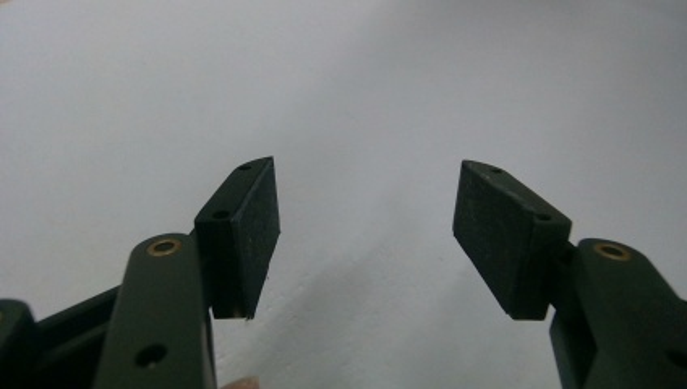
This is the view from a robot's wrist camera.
What distance separates the point at <546, 273> from the point at <29, 154>? Use centimeters. A rough figure will do. Reply in plain English. Answer: As the crow flies, the point at <546, 273> to the point at <29, 154> is 24 cm.
What distance separates the point at <389, 274> from the point at <83, 115>? Use centimeters. A rough figure will do. Reply in plain English. Answer: As the crow flies, the point at <389, 274> to the point at <83, 115> is 19 cm.
What distance separates the point at <132, 76> from the point at <157, 18>? Use centimeters. A rough figure will do. Reply in plain English. Answer: As the crow flies, the point at <132, 76> to the point at <157, 18> is 7 cm.
the depth at the point at <29, 154>? Use centimeters. A rough figure will do. Reply in plain English. Answer: Measured from the camera, the point at <29, 154> is 18 cm away.
The point at <546, 273> is how far from the camera? Use centimeters. A rough figure will do. Reply in plain English. Answer: The point at <546, 273> lies at roughly 8 cm from the camera.
What distance is the point at <157, 18> from the camera at? Use centimeters. A rough figure will do. Reply in plain English. Answer: The depth at the point at <157, 18> is 25 cm.
